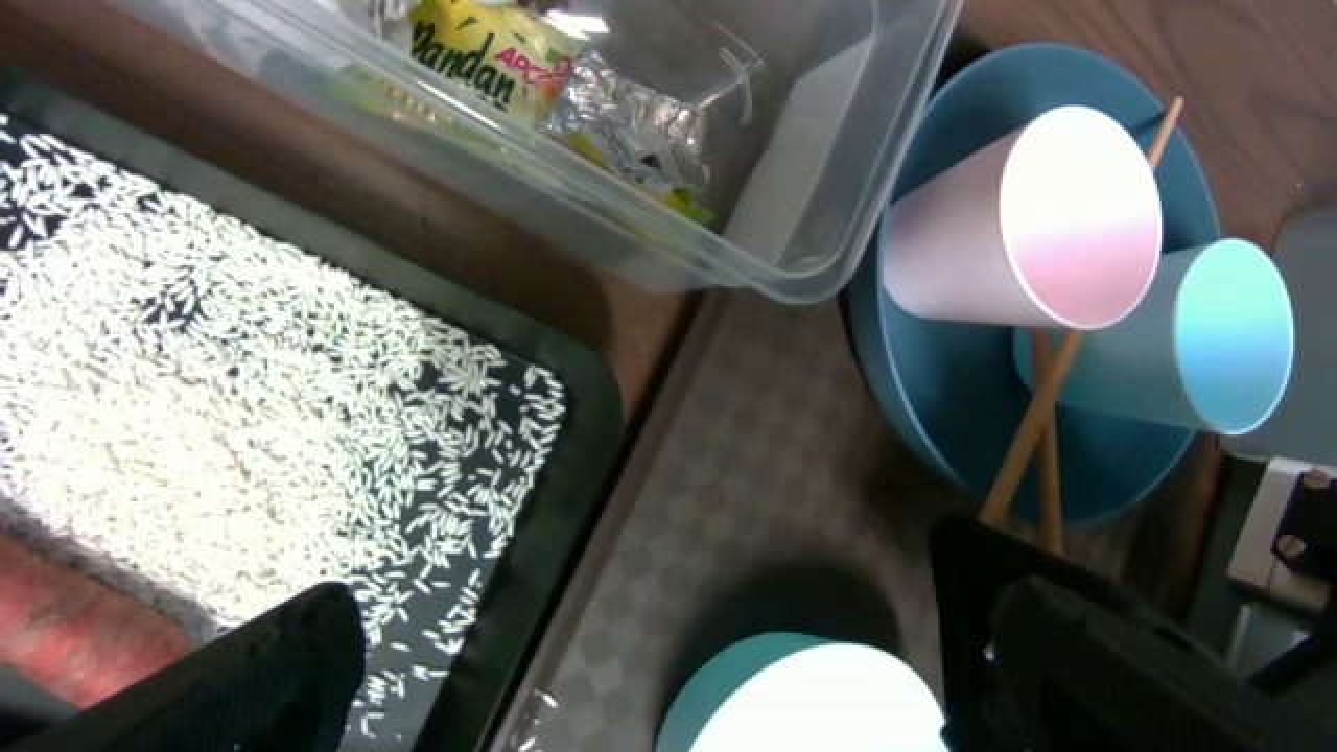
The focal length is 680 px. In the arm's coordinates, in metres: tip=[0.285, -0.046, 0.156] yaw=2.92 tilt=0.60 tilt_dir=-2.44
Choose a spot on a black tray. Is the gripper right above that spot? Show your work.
Black tray: pixel (535, 565)
Where the gripper would land: (498, 474)
Error right in the picture ≈ 0.013 m
Error up in the picture ≈ -0.033 m
Picture right, in the arm's axes = (cos(yaw), sin(yaw)) = (cos(2.92), sin(2.92)) = (-0.976, 0.220)
Picture up, in the arm's axes = (-sin(yaw), cos(yaw)) = (-0.220, -0.976)
Move = error right × picture right + error up × picture up = 0.013 × (-0.976, 0.220) + (-0.033) × (-0.220, -0.976) = (-0.005, 0.035) m
Goal = tip + move = (0.285, -0.046) + (-0.005, 0.035) = (0.280, -0.011) m
Distance to move = √((-0.005)² + 0.035²) = 0.035 m
Lined up (within 0.02 m)? 0.035 ≥ 0.02, so no
